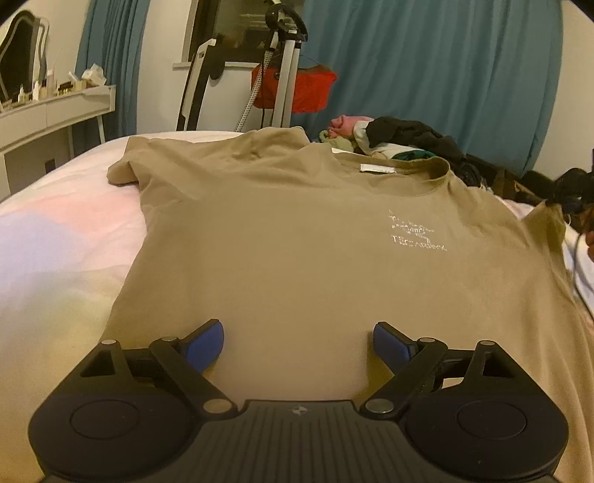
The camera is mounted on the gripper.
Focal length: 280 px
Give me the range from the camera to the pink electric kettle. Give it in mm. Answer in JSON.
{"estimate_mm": null}
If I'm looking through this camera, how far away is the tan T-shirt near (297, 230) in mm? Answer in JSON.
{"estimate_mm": 242}
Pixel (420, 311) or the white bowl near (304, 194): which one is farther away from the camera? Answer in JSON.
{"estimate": null}
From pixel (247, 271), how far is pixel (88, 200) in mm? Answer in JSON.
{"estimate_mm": 203}
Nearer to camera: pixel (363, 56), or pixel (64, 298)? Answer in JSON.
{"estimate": "pixel (64, 298)"}
